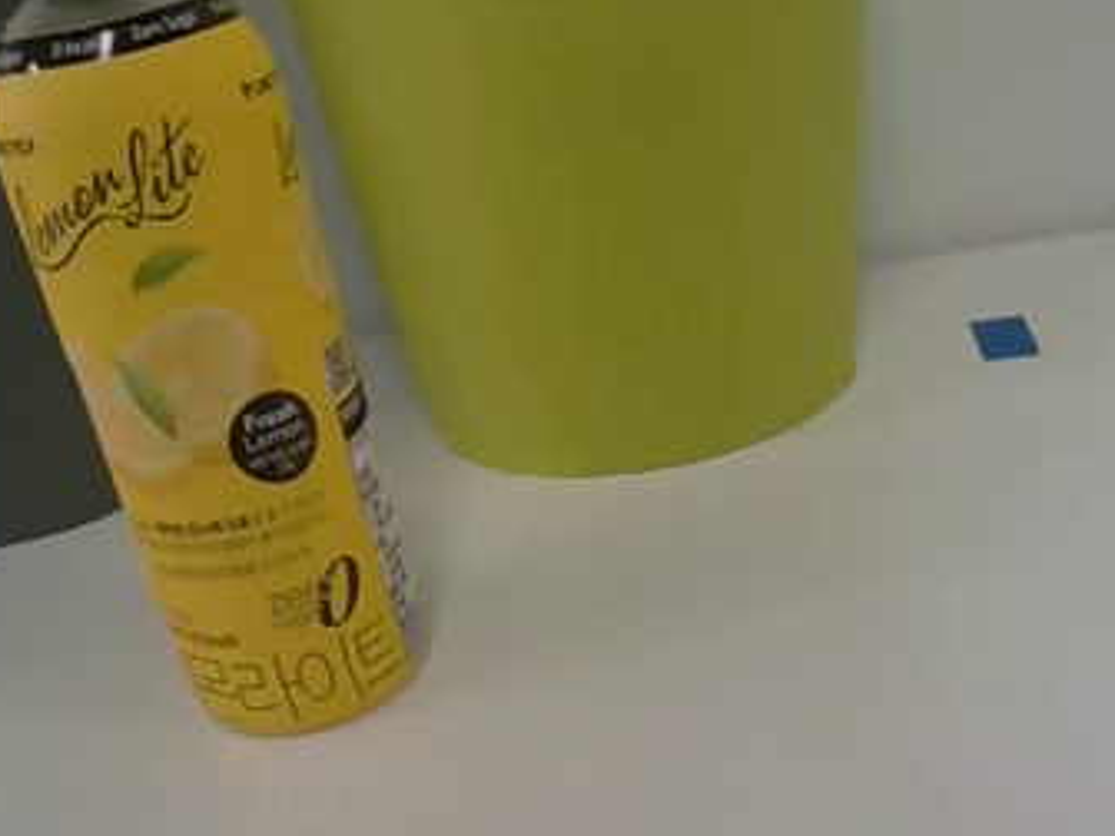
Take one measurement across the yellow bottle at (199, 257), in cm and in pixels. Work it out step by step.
True span: about 6.1 cm
Endpoints: (49, 308), (316, 219)
Span in pixels = sqrt((316 - 49)^2 + (308 - 219)^2) = 281 px
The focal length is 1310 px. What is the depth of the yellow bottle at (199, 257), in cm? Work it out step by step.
Depth = focal length * true span / span in pixels = 1310 * 6.1 / 281 = 28.4 cm
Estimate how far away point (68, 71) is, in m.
0.253
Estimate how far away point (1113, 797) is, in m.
0.258
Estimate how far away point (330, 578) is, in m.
0.310
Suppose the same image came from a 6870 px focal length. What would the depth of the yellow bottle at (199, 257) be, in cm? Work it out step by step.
Depth = focal length * true span / span in pixels = 6870 * 6.1 / 281 = 149.1 cm
